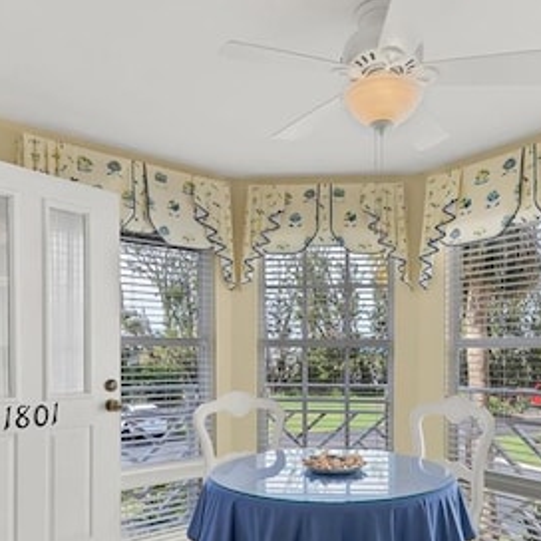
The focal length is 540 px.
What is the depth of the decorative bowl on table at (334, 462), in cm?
209.0
